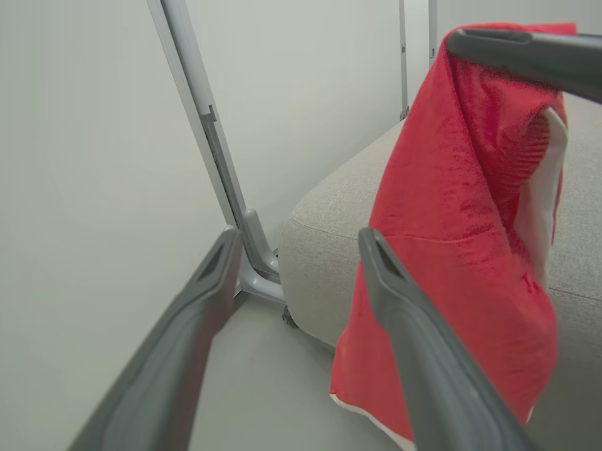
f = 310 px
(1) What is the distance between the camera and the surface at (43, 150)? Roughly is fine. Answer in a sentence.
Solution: The estimated depth of the surface at (43, 150) from the camera is 42 cm.
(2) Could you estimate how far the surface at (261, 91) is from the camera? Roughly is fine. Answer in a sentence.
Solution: The surface at (261, 91) sits 73 cm from the camera.
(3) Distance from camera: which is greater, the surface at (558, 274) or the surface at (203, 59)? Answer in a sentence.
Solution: Measured from the camera, the farther of the surface at (558, 274) and the surface at (203, 59) is the surface at (203, 59).
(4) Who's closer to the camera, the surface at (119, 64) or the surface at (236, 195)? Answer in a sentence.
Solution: Comparing the surface at (119, 64) with the surface at (236, 195), the nearer to the camera is the surface at (119, 64).
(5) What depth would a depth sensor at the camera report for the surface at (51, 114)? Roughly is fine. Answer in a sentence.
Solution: From the viewpoint of this photo, the surface at (51, 114) is 42 cm away.
